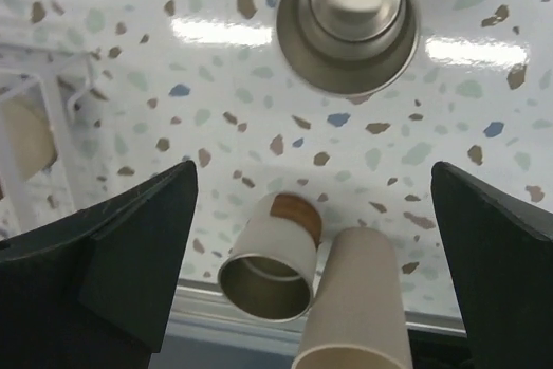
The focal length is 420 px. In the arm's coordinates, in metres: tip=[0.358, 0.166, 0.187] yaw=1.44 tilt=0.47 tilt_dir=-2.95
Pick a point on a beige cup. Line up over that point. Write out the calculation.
Beige cup: at (354, 330)
Where the gripper would land: (344, 73)
Offset right in the picture ≈ 0.016 m
Offset up in the picture ≈ -0.167 m
Picture right, in the arm's axes = (cos(yaw), sin(yaw)) = (cos(1.44), sin(1.44)) = (0.130, 0.991)
Picture up, in the arm's axes = (-sin(yaw), cos(yaw)) = (-0.991, 0.130)
Move = offset right · picture right + offset up · picture up = 0.016 · (0.130, 0.991) + (-0.167) · (-0.991, 0.130) = (0.168, -0.006) m
Target = tip + move = (0.358, 0.166) + (0.168, -0.006) = (0.526, 0.160) m
Distance to move = √(0.168² + (-0.006)²) = 0.168 m
Lined up before the move (within 0.02 m)? 0.168 ≥ 0.02, so no
